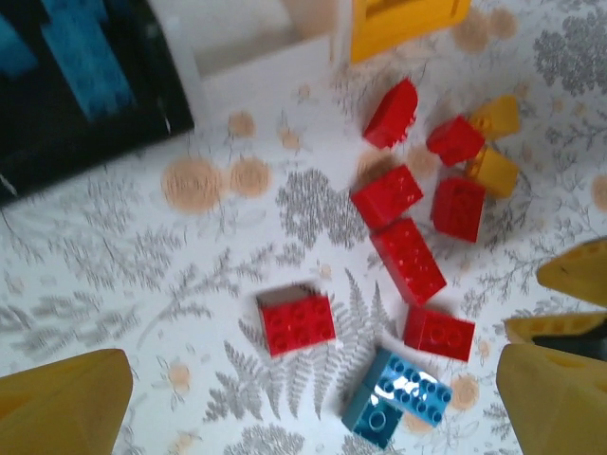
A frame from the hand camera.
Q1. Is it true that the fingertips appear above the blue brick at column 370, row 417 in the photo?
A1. yes

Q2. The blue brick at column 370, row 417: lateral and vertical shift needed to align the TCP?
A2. right: 0.043 m, then down: 0.165 m

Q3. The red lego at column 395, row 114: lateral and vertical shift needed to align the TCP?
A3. right: 0.063 m, then up: 0.028 m

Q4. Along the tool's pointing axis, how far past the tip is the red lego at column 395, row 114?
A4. 0.216 m

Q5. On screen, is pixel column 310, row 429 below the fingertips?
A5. yes

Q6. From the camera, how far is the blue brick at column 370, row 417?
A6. 0.263 m

